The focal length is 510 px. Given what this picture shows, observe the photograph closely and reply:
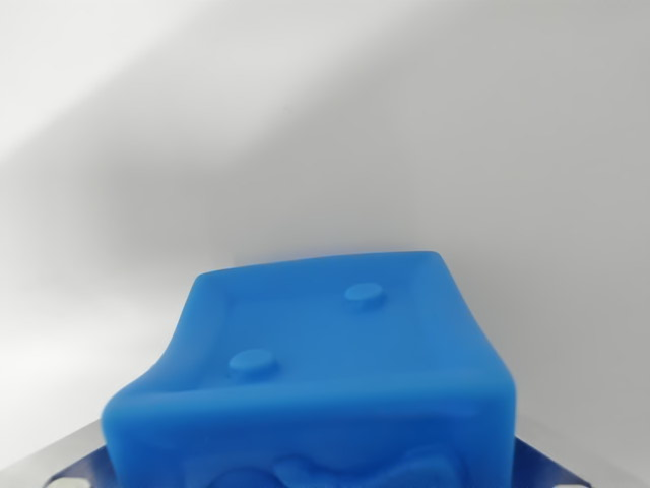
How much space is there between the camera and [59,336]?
0.416 feet

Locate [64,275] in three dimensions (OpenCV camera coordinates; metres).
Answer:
(-0.063, 0.007, 0.122)

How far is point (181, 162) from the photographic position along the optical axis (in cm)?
11.4

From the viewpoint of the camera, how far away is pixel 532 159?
0.11 metres

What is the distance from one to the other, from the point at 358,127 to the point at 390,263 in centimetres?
3.1

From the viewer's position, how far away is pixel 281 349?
0.273ft

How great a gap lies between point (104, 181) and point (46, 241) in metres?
0.02

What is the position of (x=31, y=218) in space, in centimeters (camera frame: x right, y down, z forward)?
(-6.8, -0.6, 11.8)

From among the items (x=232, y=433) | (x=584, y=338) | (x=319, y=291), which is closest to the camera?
(x=232, y=433)

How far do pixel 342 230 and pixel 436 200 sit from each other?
2.2 centimetres

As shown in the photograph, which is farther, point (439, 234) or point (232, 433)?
point (439, 234)

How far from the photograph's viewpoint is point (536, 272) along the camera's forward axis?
0.398 ft

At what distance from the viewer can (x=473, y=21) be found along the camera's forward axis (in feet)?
0.34

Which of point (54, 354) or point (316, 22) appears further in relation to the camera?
point (54, 354)

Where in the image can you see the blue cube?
(325, 376)

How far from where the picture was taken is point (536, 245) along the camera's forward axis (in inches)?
4.70

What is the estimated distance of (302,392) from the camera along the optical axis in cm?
7.0
